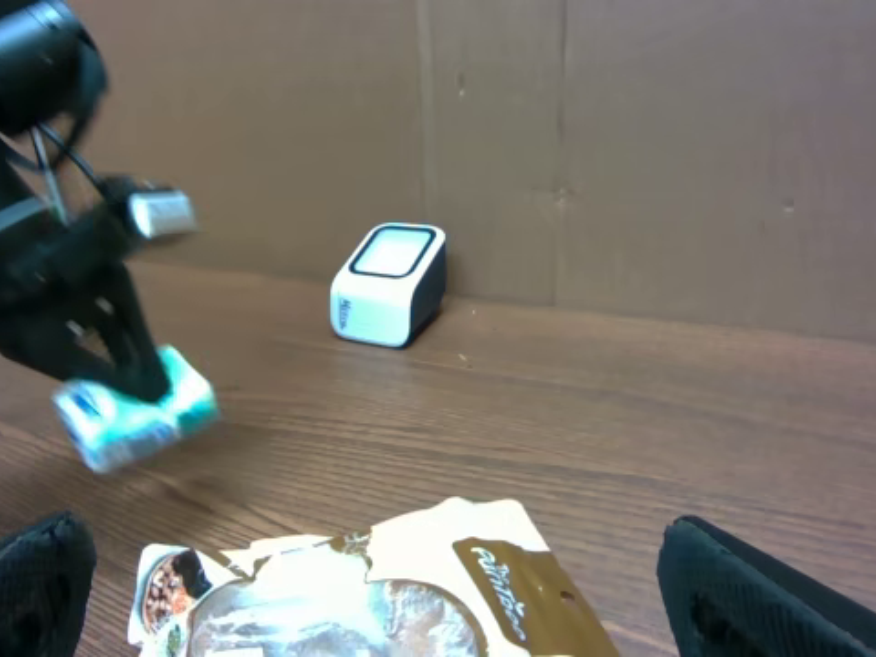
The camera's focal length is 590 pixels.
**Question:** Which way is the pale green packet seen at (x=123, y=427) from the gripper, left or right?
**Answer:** left

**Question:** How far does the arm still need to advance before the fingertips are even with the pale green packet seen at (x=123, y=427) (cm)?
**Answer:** 18.4 cm

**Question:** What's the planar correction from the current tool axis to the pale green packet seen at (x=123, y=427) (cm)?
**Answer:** left 13.4 cm, down 10.4 cm

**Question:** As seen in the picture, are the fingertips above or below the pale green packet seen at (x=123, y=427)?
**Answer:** below

